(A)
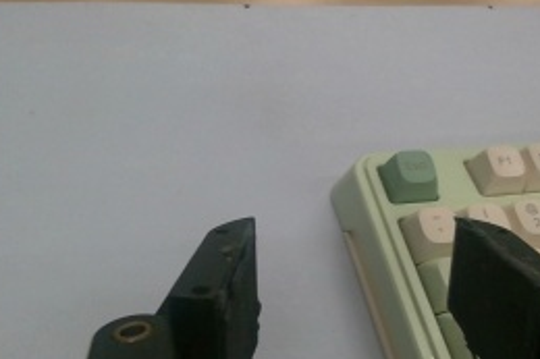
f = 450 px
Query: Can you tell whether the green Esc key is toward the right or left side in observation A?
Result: right
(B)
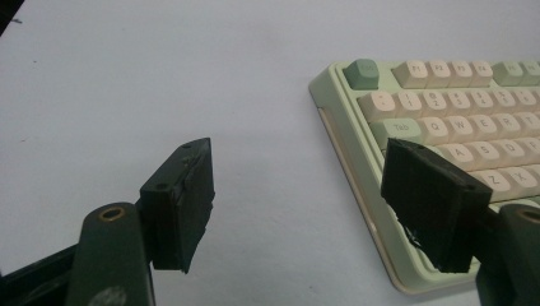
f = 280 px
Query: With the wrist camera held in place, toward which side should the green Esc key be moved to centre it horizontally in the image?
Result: left
